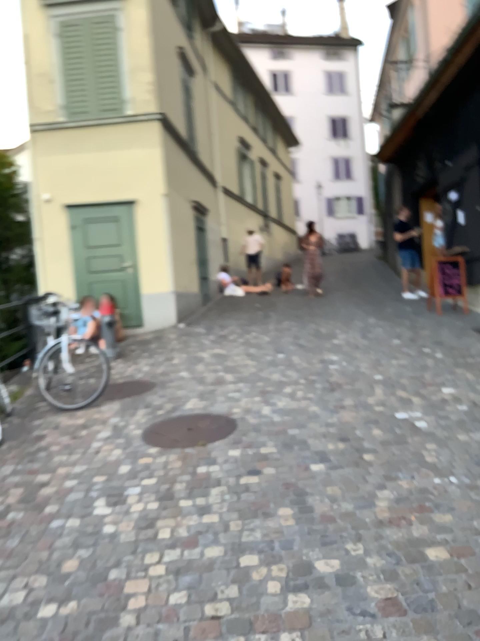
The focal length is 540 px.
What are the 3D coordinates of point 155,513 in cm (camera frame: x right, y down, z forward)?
(-45, 108, 293)

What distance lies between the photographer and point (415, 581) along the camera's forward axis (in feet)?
7.15

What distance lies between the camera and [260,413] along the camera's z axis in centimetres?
444

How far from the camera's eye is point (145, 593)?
7.39 ft

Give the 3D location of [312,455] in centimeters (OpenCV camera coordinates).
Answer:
(48, 92, 351)

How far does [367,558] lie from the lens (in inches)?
92.7

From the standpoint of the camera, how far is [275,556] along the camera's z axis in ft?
8.00

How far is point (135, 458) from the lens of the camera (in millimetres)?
3715

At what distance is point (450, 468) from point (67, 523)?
2.18m

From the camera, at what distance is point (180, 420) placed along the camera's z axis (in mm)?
4395

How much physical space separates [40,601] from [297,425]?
2250mm

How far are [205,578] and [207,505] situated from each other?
0.65 metres

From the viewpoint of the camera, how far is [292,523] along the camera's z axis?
2.70 meters

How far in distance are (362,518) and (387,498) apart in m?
0.26

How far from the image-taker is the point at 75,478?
3.47 meters

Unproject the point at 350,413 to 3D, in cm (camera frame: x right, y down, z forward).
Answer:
(88, 78, 427)
